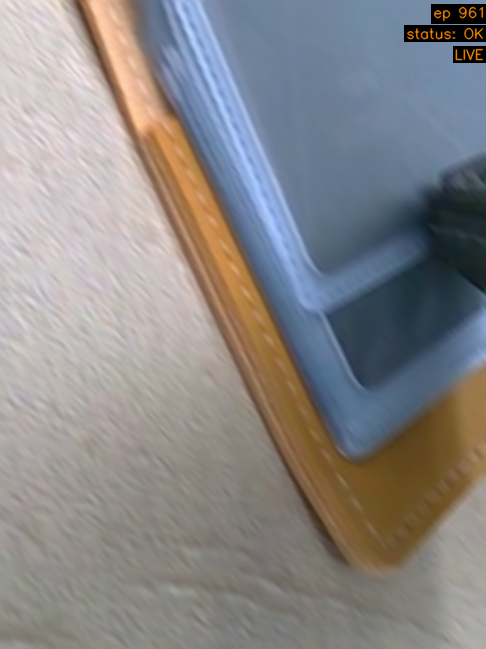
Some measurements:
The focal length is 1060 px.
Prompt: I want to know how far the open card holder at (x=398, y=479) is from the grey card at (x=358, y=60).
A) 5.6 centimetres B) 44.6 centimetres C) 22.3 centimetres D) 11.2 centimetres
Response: A) 5.6 centimetres

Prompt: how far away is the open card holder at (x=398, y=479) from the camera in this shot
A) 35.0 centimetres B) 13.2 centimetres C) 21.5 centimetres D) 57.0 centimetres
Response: B) 13.2 centimetres

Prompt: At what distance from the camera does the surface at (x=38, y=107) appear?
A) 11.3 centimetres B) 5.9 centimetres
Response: A) 11.3 centimetres

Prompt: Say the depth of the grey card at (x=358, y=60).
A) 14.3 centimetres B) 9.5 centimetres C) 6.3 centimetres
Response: A) 14.3 centimetres

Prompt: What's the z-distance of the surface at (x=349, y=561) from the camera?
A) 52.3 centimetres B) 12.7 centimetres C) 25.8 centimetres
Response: B) 12.7 centimetres

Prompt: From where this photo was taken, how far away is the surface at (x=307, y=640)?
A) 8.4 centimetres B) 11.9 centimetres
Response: B) 11.9 centimetres

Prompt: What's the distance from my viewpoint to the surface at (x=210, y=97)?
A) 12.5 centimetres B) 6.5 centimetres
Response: A) 12.5 centimetres

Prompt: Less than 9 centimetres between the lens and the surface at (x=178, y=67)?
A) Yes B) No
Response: B) No

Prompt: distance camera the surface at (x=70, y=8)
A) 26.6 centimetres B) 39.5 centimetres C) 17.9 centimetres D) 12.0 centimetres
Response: D) 12.0 centimetres

